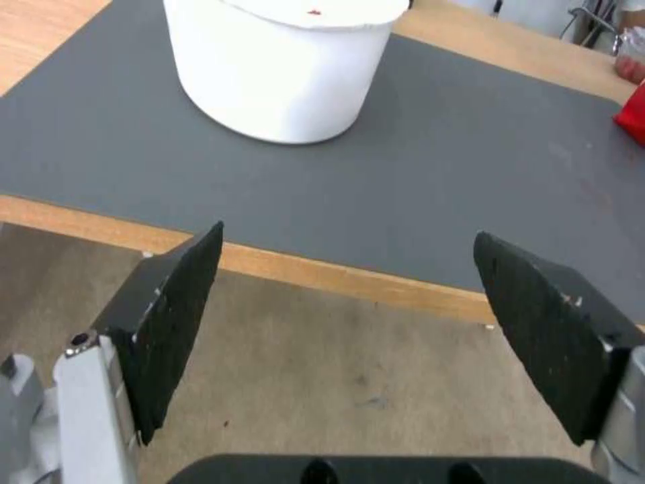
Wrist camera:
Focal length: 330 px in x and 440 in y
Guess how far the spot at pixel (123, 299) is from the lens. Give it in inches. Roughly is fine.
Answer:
3 in
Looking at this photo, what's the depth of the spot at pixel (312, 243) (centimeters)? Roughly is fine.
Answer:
24 cm
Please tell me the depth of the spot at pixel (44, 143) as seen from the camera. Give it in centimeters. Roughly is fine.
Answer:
23 cm
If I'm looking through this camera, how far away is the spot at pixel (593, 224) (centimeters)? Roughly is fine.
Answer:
32 cm
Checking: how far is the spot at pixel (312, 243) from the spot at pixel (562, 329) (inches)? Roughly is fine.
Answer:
7 in
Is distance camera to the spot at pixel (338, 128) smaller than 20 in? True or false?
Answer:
True
